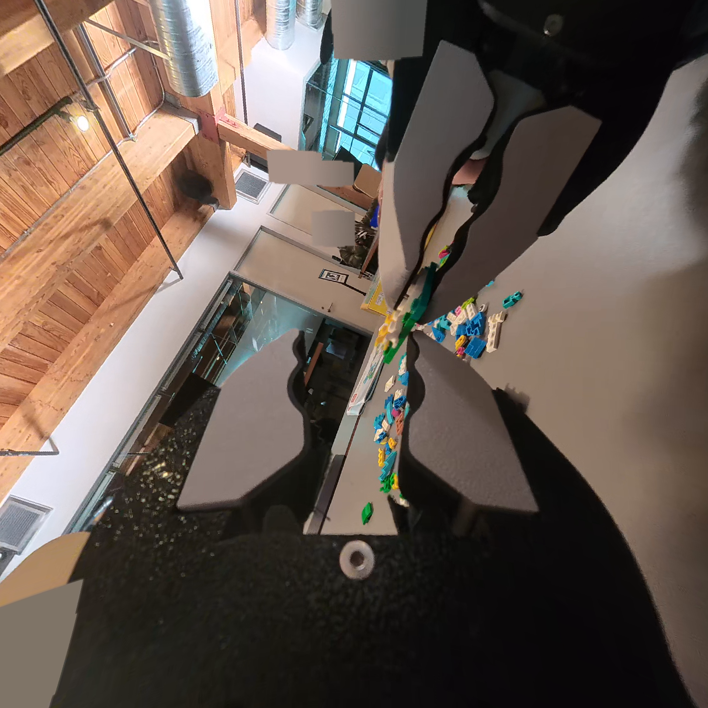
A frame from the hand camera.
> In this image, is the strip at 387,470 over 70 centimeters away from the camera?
No
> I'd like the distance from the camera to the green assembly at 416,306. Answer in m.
0.119 meters
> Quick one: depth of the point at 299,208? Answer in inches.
196.3 inches
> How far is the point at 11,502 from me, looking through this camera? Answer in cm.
290.5 centimeters
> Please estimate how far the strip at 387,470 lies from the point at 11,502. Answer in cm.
447.1 centimeters
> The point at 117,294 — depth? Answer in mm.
3714 millimeters
